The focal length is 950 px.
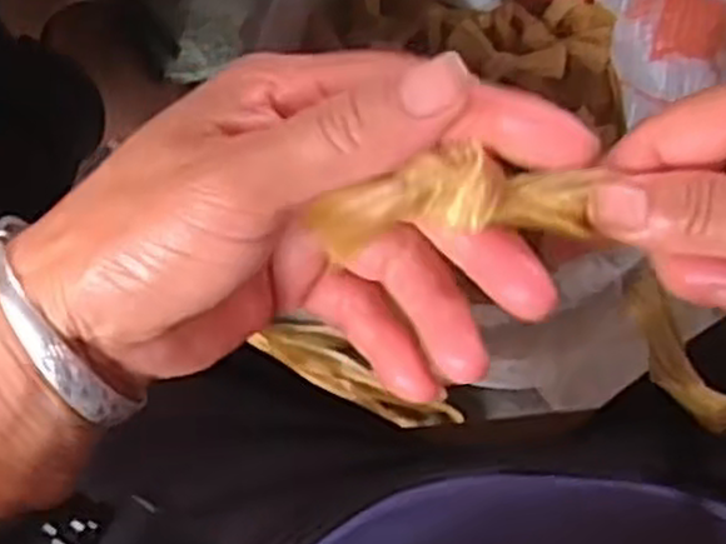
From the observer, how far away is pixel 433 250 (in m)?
0.27

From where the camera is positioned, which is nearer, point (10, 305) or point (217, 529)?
point (10, 305)

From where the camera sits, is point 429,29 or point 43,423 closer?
point 43,423

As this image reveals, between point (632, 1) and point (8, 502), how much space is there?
1.454 feet

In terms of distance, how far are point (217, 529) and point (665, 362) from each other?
218 mm

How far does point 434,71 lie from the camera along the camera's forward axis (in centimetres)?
20.6

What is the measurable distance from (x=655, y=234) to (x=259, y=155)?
11.4 cm

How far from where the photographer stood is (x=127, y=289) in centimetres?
21.4

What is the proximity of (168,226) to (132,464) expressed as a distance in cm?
23.9

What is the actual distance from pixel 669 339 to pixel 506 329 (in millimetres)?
110

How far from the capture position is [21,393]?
0.23 meters

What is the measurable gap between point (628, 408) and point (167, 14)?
1.326ft

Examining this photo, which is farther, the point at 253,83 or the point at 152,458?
the point at 152,458

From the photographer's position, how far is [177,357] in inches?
9.75

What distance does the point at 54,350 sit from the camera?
22.5 cm

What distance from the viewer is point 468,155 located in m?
0.24

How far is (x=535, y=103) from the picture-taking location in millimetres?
231

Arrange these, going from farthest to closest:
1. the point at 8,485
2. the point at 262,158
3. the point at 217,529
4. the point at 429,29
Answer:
the point at 429,29 → the point at 217,529 → the point at 8,485 → the point at 262,158

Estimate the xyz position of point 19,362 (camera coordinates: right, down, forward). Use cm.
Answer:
(-8.4, 2.2, 22.6)

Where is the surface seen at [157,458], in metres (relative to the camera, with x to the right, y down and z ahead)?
(-0.094, 0.084, 0.426)

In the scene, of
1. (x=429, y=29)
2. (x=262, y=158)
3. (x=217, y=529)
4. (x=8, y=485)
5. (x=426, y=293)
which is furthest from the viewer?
(x=429, y=29)

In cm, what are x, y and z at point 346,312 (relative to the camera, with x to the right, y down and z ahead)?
(-0.5, 1.1, 27.4)

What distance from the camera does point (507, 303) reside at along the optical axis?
254 mm
